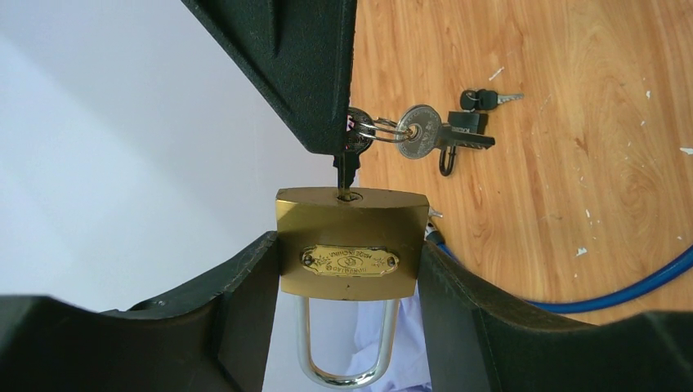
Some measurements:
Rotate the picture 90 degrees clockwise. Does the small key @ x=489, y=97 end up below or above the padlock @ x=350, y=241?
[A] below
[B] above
[A] below
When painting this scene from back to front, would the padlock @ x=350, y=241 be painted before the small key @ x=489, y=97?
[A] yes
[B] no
[B] no
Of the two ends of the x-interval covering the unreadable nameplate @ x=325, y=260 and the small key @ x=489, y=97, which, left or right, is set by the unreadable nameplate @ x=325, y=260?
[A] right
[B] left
[B] left
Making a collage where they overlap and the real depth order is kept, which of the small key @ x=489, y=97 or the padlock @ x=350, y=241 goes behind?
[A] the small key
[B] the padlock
[A] the small key
